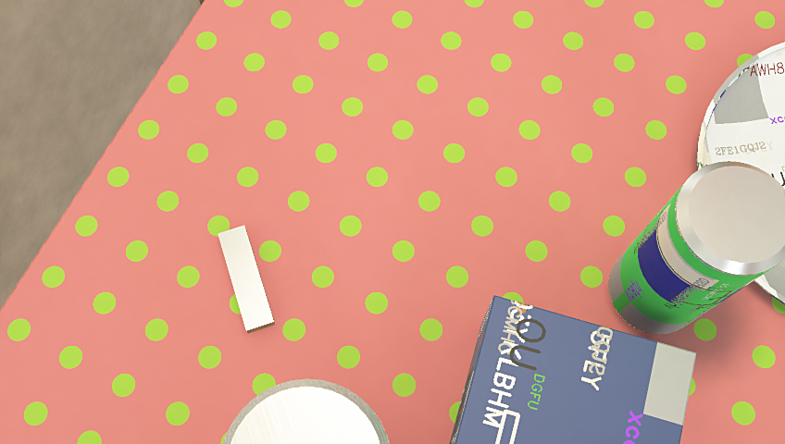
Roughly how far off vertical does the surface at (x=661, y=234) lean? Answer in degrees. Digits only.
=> 0
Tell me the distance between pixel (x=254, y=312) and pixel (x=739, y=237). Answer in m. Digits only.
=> 0.26
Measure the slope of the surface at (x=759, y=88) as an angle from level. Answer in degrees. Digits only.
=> 17
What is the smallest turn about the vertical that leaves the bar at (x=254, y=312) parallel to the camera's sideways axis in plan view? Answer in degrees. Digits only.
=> 71
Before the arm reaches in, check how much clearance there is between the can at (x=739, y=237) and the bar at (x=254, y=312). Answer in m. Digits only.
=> 0.19
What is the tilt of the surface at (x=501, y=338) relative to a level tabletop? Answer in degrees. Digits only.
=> 0
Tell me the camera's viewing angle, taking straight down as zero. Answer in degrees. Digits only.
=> 19
